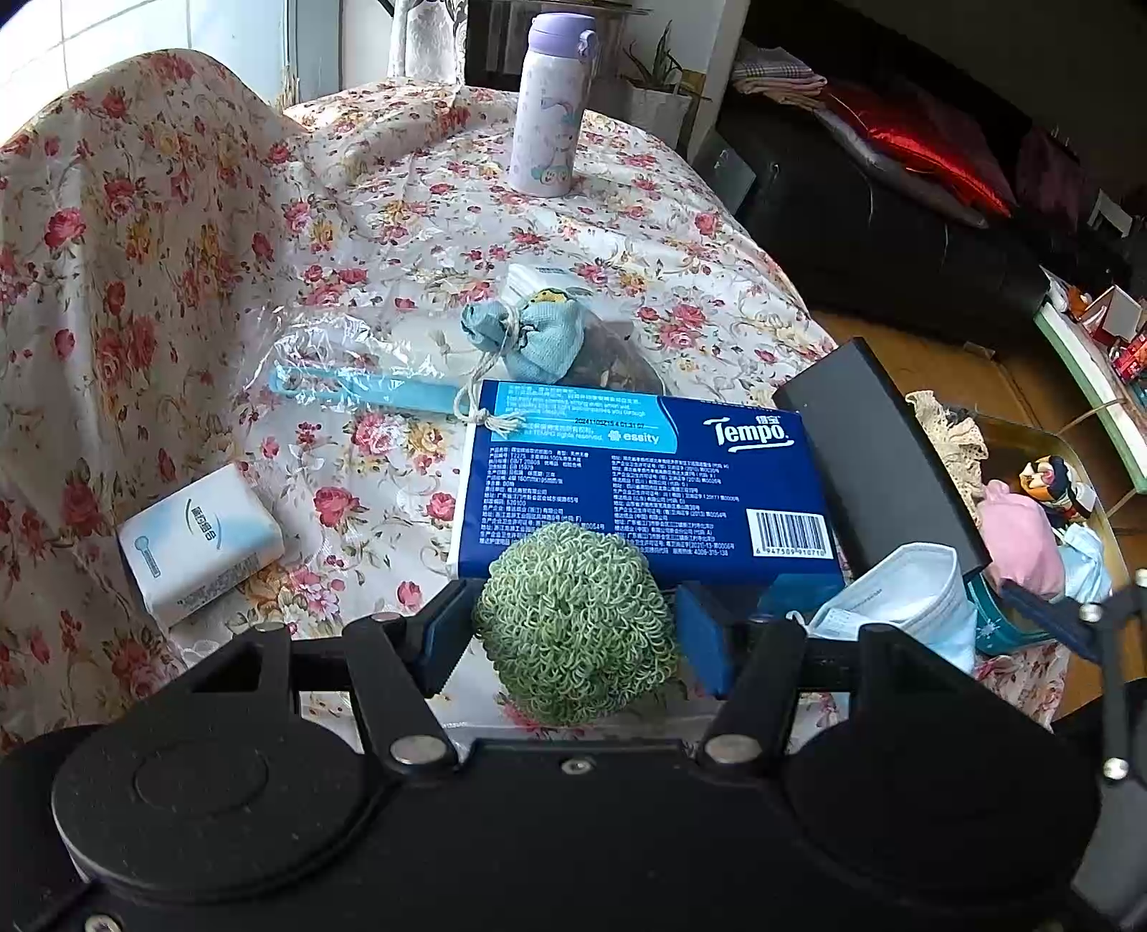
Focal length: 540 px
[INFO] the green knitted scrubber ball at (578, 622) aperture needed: 1.8 in
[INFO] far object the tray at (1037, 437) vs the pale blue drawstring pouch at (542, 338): The tray
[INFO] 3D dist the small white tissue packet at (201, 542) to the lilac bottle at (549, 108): 16.5 in
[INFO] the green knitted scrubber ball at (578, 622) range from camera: 4.9 in
